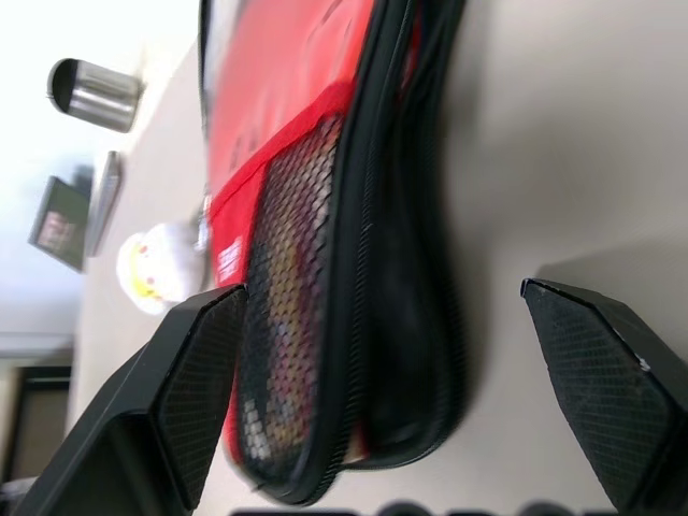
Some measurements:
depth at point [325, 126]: 12 centimetres.
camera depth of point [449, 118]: 13 centimetres.
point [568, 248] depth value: 10 centimetres.
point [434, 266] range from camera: 12 centimetres.
